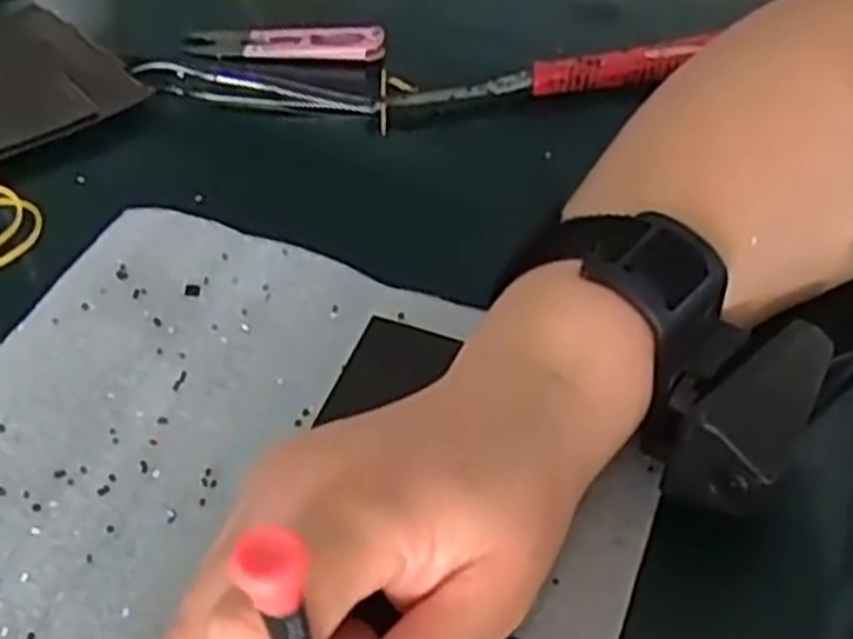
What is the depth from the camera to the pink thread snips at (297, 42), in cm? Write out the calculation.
Opposite edges: (184, 43), (384, 43)
Actual size parallel to the image plane ≈ 10.1 cm
Size in pixels = 384 - 184 = 200 px
Focal length ≈ 910 px
Distance = focal length * actual size / size in pixels = 910 * 10.1 / 200 = 46.0 cm
